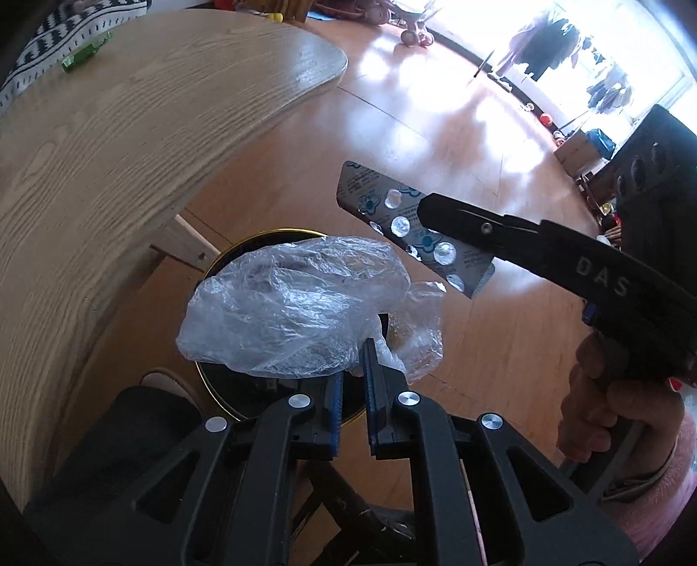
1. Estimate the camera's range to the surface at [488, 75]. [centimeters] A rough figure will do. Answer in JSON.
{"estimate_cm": 197}
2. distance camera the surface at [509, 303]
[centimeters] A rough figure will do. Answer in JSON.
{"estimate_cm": 88}
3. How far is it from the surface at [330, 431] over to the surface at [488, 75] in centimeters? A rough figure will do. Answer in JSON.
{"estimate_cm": 335}
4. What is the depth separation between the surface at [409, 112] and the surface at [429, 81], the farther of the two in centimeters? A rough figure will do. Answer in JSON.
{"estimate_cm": 28}
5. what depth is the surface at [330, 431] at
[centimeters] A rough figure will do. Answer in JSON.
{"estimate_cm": 7}
